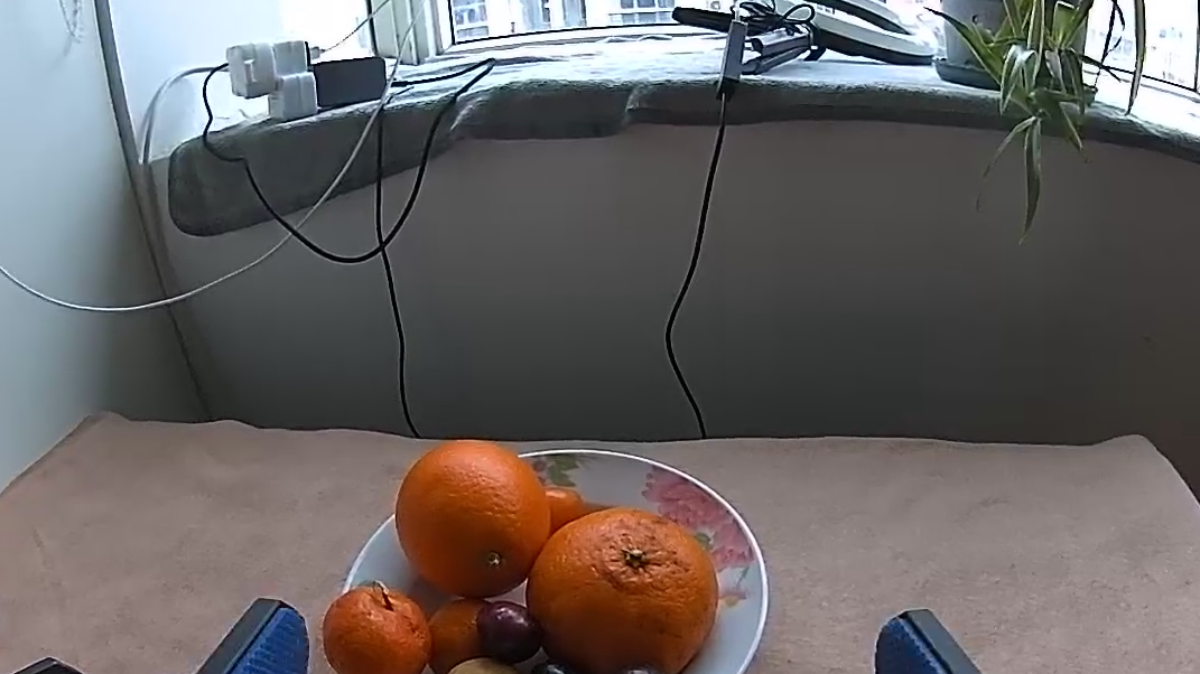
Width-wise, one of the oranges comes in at 6.4 cm.
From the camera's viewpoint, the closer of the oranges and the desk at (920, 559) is the oranges.
